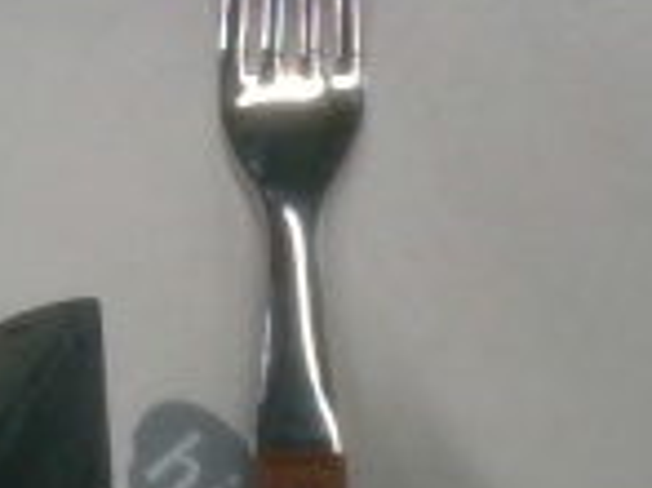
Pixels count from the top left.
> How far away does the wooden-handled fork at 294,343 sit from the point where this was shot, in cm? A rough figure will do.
Around 15 cm.
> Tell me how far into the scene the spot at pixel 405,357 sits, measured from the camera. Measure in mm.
Around 146 mm.
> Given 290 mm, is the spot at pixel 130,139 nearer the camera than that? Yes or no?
Yes.
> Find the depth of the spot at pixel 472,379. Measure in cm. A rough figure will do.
Around 15 cm.
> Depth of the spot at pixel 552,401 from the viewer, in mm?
Around 145 mm.
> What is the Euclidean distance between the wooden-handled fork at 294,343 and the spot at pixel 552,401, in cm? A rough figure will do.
Around 4 cm.
